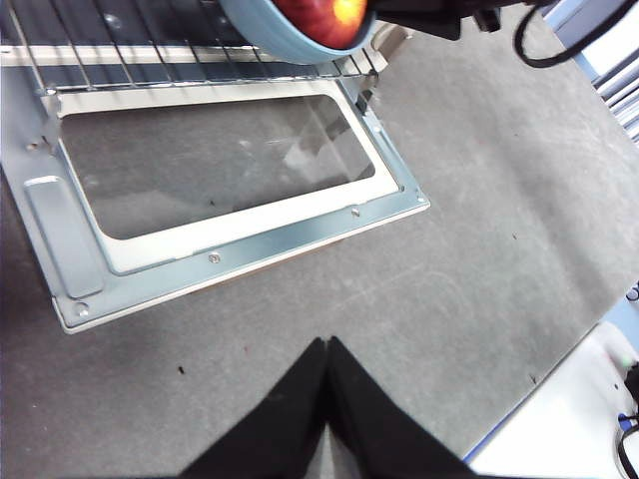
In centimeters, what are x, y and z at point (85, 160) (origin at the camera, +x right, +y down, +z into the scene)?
(-16.5, -5.5, 31.2)

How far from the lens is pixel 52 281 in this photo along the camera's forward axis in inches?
8.96

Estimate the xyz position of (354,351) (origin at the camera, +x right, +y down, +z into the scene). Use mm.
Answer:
(21, 86, 348)

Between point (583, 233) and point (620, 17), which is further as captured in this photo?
point (583, 233)

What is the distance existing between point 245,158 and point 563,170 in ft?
1.669

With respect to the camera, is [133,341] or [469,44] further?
[469,44]

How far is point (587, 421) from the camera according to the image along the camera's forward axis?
17.48 inches

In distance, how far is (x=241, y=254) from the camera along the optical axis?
0.953 ft

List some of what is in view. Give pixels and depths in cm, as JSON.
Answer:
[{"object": "table", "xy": [480, 249], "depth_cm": 48.5}, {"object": "door", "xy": [216, 161], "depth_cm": 36.6}]

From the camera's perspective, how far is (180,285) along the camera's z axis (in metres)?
0.261

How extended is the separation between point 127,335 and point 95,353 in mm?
20

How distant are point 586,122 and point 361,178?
571 millimetres

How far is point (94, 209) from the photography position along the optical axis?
0.982 ft

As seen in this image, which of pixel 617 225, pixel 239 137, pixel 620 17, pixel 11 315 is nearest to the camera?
pixel 11 315

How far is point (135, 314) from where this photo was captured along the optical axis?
28.2 centimetres

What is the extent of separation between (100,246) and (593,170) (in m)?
0.733

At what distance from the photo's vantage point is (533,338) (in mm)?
461

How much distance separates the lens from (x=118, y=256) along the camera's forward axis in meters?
0.252
